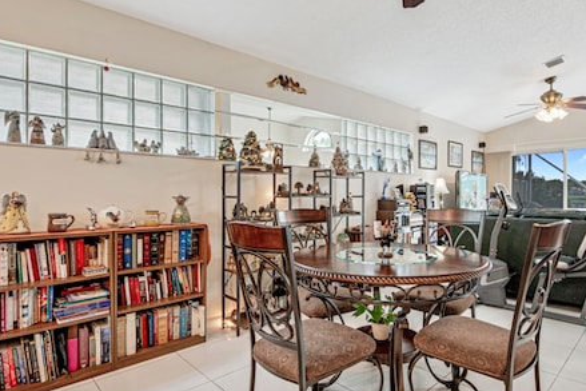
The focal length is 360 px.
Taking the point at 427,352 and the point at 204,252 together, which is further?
the point at 204,252

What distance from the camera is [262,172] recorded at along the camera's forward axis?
132 inches

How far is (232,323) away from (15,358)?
1.44m

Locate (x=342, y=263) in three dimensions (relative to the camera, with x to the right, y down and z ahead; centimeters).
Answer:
(26, 35, 180)

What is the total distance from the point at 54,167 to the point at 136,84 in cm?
86

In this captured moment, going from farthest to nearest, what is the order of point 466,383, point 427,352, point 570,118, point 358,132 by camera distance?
point 570,118
point 358,132
point 466,383
point 427,352

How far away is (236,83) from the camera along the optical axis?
343 centimetres

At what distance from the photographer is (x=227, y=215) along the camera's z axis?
11.0 feet

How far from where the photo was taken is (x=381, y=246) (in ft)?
7.20

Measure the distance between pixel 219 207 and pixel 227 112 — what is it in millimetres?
871

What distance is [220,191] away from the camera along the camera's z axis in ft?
10.9

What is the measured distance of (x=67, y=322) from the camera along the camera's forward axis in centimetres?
238

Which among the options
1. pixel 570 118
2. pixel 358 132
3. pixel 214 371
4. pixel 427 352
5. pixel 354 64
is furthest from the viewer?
pixel 570 118

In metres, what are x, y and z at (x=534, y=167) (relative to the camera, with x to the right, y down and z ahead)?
(5.04, -0.58, 6.78)

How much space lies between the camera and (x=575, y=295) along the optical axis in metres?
3.03

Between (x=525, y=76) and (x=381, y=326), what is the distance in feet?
14.8

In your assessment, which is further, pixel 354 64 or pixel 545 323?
pixel 354 64

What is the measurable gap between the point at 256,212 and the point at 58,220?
149 cm

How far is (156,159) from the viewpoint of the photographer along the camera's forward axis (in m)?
3.01

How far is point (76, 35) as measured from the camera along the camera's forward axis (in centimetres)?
268

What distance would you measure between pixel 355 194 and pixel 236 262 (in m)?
3.14

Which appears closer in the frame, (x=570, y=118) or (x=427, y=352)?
(x=427, y=352)

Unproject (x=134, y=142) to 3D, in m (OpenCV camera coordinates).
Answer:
(-1.20, -0.41, 2.96)
